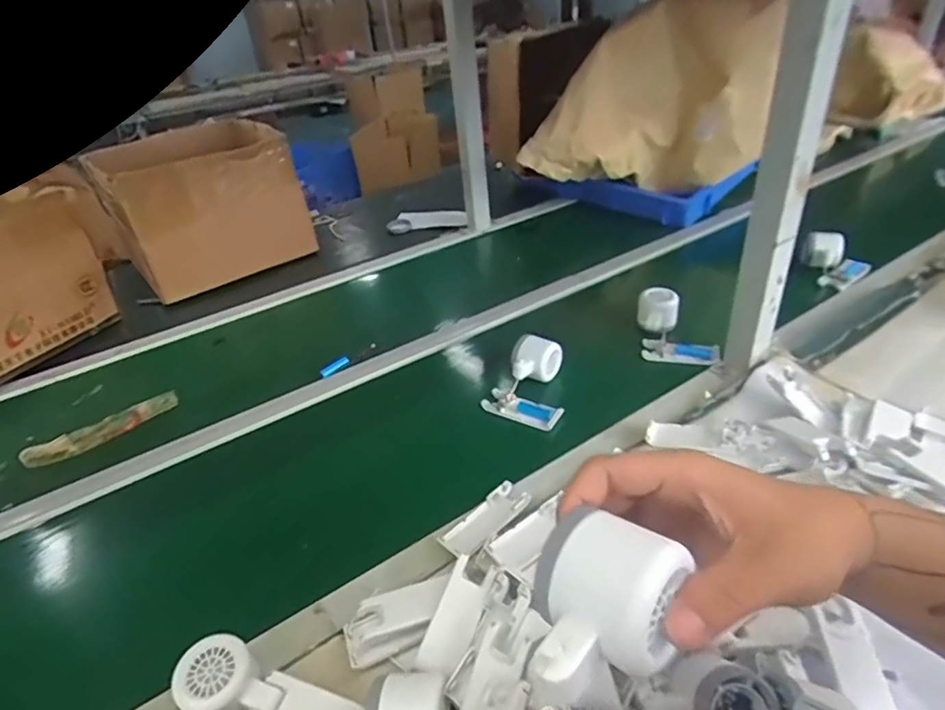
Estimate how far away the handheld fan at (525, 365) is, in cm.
75.2
